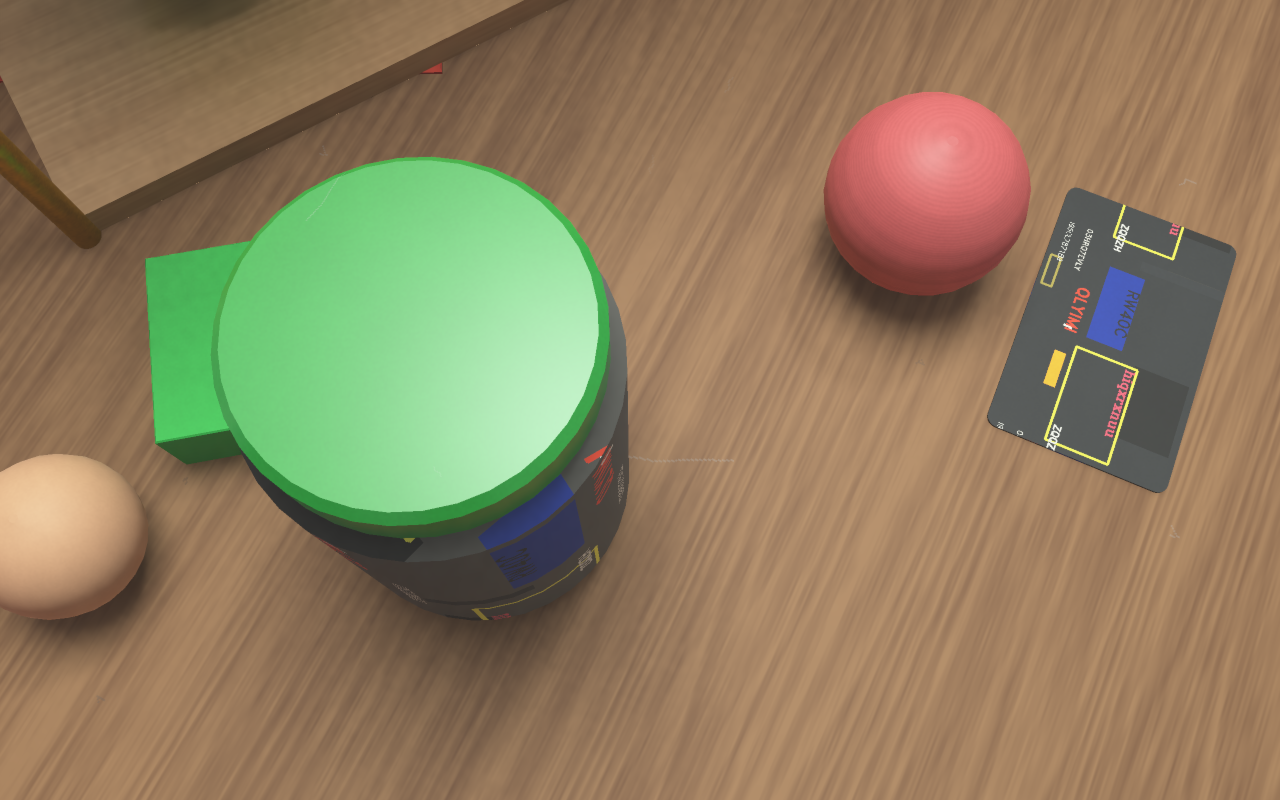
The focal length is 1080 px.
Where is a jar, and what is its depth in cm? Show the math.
Position in the image: (431, 383)
Edge pixels: (324, 543), (559, 211)
Size in pixels = √((559 − 324)² + (543 − 211)²) = 407 px
Actual size ≈ 7.8 cm
Depth = focal length × actual size / size in pixels = 1080 × 7.8 / 407 = 20.7 cm
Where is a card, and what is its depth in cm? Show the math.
Position in the image: (1114, 339)
Edge pixels: (1026, 307), (1201, 370)
Size in pixels = √((1201 − 1026)² + (370 − 307)²) = 186 px
Actual size ≈ 5.4 cm
Depth = focal length × actual size / size in pixels = 1080 × 5.4 / 186 = 31.4 cm
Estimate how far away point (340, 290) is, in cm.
20.1
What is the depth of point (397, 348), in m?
0.198
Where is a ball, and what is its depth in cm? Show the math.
Position in the image: (67, 536)
Edge pixels: (74, 455), (74, 615)
Size in pixels = 615 − 455 = 160 px
Actual size ≈ 4.0 cm
Depth = focal length × actual size / size in pixels = 1080 × 4.0 / 160 = 27.0 cm
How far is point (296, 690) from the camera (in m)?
0.290
